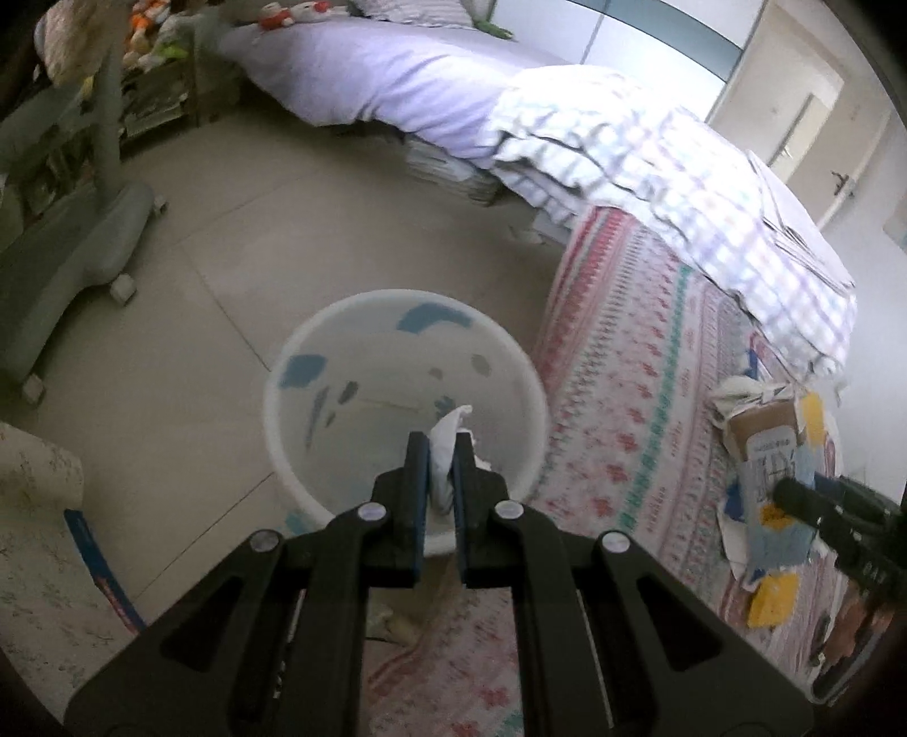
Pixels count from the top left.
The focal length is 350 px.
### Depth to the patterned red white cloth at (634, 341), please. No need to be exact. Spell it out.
Twenty-nine centimetres

